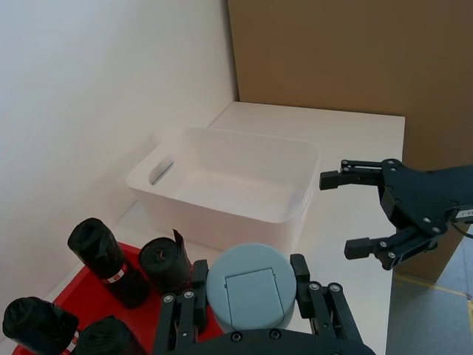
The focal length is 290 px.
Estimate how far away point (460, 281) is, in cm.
105.7
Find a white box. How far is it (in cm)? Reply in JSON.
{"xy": [230, 186], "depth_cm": 61.9}
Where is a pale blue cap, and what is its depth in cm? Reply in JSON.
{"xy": [247, 284], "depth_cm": 16.4}
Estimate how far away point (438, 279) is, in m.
1.068
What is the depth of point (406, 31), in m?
0.646
